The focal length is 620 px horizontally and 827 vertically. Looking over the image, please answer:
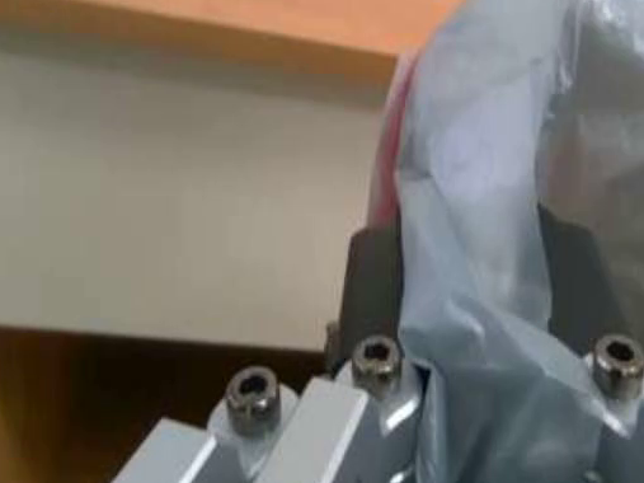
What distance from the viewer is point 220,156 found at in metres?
0.354

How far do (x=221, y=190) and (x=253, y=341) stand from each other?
8.3 centimetres

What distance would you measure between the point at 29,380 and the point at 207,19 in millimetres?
297

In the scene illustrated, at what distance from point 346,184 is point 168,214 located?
102 millimetres

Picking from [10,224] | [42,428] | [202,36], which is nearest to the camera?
[202,36]

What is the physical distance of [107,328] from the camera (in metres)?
0.400

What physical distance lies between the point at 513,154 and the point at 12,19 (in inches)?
10.89

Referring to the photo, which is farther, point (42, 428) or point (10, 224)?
point (42, 428)

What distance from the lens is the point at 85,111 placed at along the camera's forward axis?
13.44 inches

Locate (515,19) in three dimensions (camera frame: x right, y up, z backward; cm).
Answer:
(3.9, 3.3, -11.9)

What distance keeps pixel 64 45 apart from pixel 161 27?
5.4 cm

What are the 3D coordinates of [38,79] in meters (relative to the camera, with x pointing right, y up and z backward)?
(-0.142, 0.062, -0.333)

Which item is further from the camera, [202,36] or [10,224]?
[10,224]

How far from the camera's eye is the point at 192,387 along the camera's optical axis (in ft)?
2.233

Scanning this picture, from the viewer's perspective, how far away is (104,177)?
359 millimetres

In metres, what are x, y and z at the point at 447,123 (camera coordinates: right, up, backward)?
(0.023, 0.016, -0.110)

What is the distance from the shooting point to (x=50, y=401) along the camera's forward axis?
1.805ft

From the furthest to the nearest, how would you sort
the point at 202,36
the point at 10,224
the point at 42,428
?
the point at 42,428 → the point at 10,224 → the point at 202,36

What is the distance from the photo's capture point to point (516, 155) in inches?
4.10

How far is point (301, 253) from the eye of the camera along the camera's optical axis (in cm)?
38.0

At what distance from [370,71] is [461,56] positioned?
202mm

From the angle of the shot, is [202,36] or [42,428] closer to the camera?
[202,36]

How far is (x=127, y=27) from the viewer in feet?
1.009
